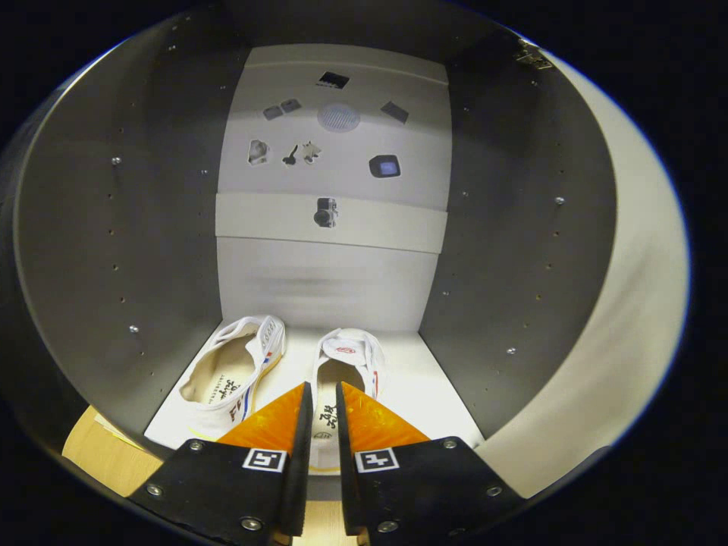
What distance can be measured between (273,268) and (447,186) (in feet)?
0.958

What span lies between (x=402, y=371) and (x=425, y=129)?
39.6 centimetres

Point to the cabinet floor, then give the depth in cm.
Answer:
(416, 386), 26.8 cm

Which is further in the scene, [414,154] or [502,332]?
[414,154]

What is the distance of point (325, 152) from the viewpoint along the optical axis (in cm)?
30.2

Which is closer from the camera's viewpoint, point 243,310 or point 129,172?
point 129,172

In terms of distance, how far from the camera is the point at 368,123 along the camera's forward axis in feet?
0.981

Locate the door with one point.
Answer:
[629,303]

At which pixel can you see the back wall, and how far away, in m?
[325,280], 0.353 m

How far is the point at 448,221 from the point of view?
1.132 feet

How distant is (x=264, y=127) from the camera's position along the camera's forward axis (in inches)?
10.77

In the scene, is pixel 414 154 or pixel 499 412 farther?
pixel 414 154

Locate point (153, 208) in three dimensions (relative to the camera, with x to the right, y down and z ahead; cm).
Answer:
(-18.1, -6.9, 15.4)

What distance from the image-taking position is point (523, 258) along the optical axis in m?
0.200

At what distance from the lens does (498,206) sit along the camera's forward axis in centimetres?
23.4

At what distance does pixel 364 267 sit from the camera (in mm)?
356

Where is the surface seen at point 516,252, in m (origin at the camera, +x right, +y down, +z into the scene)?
(0.151, -0.024, 0.209)

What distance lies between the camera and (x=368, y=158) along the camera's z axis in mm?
314

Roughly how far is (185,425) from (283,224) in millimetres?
297

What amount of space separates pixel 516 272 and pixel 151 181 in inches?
13.60
